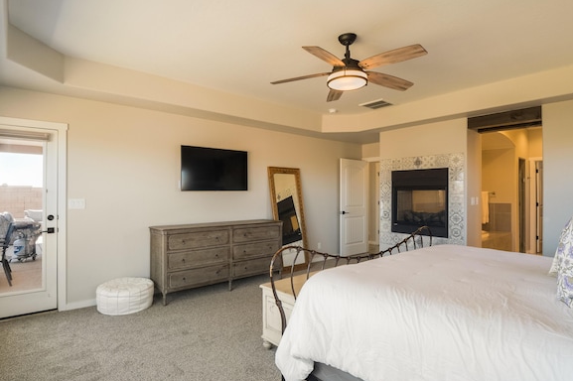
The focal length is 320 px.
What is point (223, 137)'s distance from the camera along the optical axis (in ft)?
16.0

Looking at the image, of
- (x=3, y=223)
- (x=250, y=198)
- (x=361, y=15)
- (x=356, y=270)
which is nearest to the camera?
(x=356, y=270)

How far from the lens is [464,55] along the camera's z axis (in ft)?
10.8

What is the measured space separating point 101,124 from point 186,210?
1.51m

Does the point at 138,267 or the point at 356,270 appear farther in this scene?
the point at 138,267

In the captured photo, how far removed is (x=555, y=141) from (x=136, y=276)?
216 inches

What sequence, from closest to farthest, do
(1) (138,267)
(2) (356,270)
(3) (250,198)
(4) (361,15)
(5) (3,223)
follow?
(2) (356,270) < (4) (361,15) < (5) (3,223) < (1) (138,267) < (3) (250,198)

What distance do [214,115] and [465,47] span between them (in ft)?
10.0

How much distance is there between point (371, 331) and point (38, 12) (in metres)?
3.25

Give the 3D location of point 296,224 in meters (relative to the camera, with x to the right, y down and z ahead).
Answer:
(0.17, 0.61, 5.68)

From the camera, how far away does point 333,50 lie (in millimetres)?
3148

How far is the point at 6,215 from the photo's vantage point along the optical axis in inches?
132

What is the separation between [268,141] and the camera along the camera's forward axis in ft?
17.8

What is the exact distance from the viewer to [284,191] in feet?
18.3

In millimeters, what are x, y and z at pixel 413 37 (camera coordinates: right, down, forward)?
(1135, -1375, 2926)

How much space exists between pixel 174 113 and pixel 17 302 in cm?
280

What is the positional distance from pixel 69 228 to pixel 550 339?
13.8 feet

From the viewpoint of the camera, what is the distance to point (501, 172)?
6.76 metres

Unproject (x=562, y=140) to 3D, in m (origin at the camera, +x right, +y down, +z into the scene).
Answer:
(3.34, -0.61, 4.00)

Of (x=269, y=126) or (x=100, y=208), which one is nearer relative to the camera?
(x=100, y=208)

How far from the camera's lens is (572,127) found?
3.94 metres

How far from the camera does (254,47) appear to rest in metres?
3.07

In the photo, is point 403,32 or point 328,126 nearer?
point 403,32
